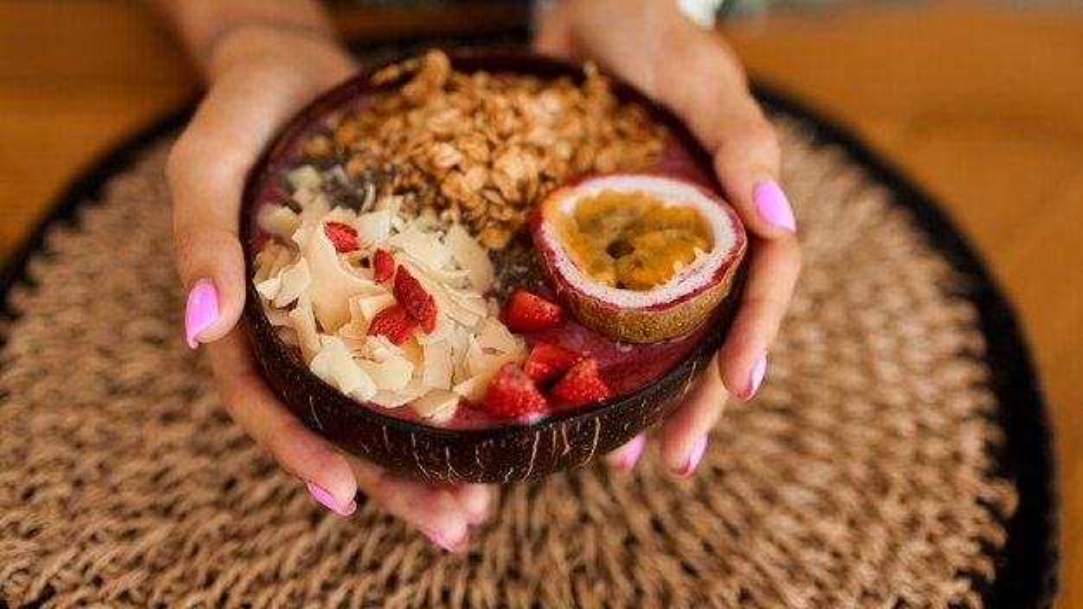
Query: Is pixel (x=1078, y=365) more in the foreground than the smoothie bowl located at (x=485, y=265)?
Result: no
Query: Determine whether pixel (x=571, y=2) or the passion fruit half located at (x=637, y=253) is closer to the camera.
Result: the passion fruit half located at (x=637, y=253)
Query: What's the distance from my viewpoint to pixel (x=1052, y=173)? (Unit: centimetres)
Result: about 65.5 cm
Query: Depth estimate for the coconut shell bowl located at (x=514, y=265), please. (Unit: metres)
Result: about 0.446 m
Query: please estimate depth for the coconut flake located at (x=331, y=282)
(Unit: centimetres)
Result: about 42.0 cm
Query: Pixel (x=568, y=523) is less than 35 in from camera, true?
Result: yes
